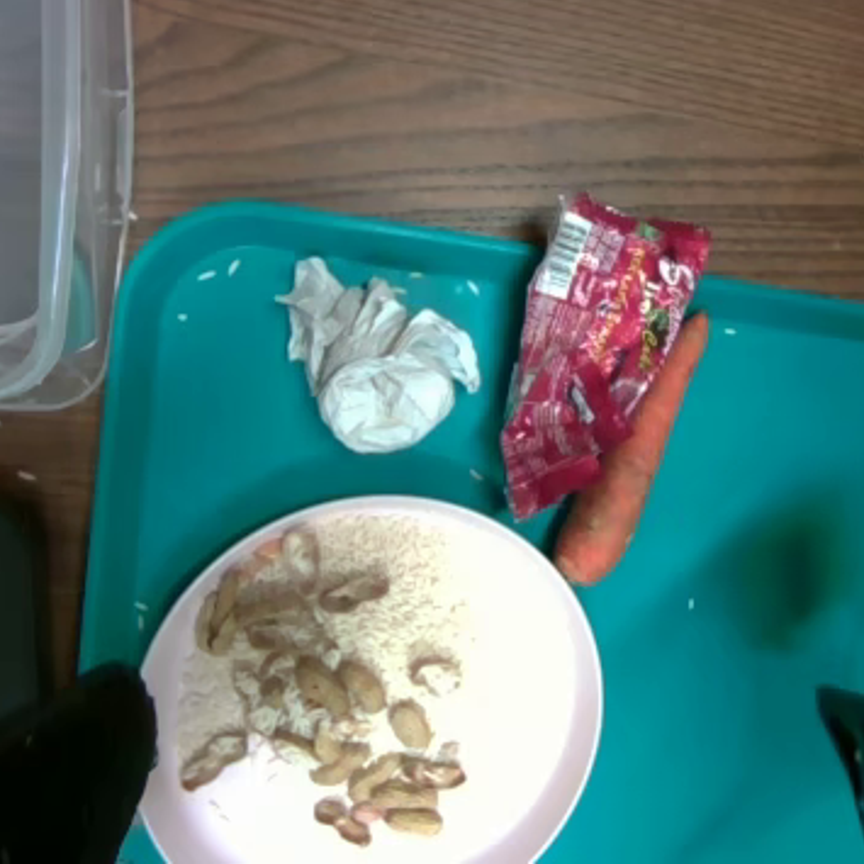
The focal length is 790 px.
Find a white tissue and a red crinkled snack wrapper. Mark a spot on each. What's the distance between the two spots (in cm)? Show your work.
White tissue: at (385, 361), depth ~ 29.8 cm
Red crinkled snack wrapper: at (616, 276), depth ~ 31.7 cm
Difference in the image plane ~ 9.6 cm
Depth difference = 31.7 - 29.8 = 1.9 cm
Total distance = sqrt(difference in the image plane**2 + depth difference**2) = sqrt(9.6**2 + 1.9**2) = 9.8 cm
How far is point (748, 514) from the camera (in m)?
0.376
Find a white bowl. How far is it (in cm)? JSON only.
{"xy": [244, 818], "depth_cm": 31.8}
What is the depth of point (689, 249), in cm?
31.4
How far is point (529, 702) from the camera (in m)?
0.342
